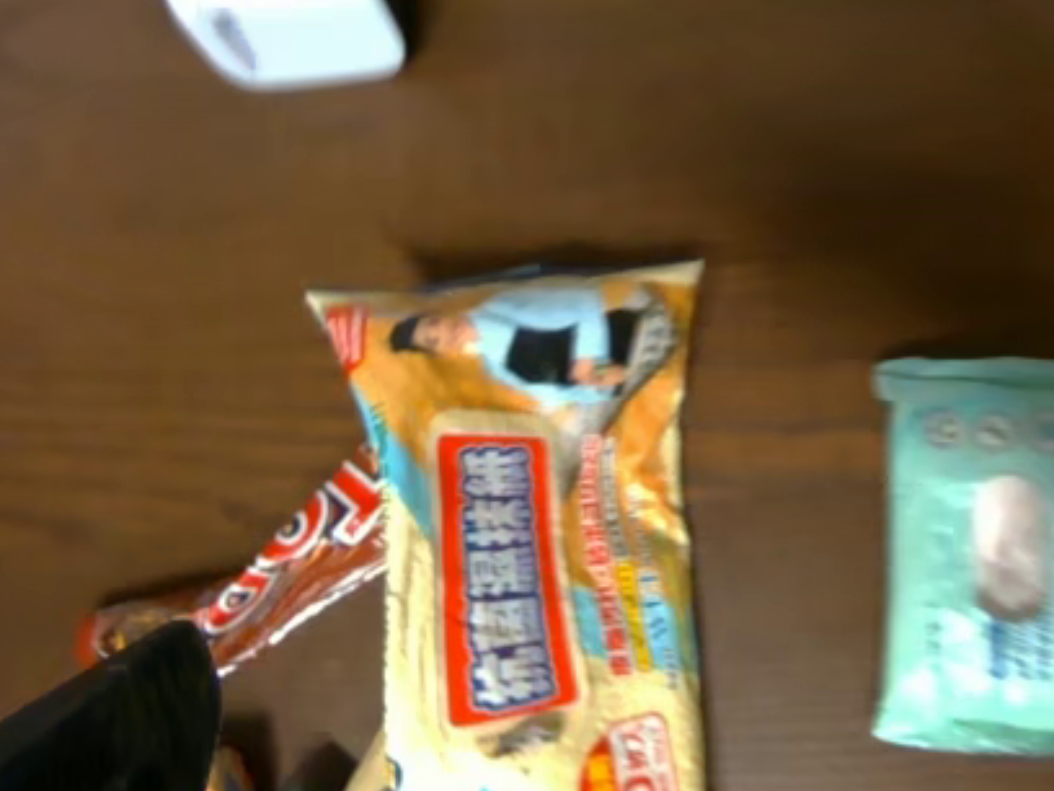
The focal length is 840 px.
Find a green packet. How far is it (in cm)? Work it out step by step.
Pixel: (1011, 425)
Endpoints: (1016, 360), (1016, 753)
Apparent span = 753 − 360 = 393 px
True span ≈ 12.3 cm
Depth = focal length × true span ÷ apparent span = 840 × 12.3 ÷ 393 = 26.3 cm
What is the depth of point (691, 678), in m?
0.277
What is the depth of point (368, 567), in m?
0.315
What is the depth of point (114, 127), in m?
0.381
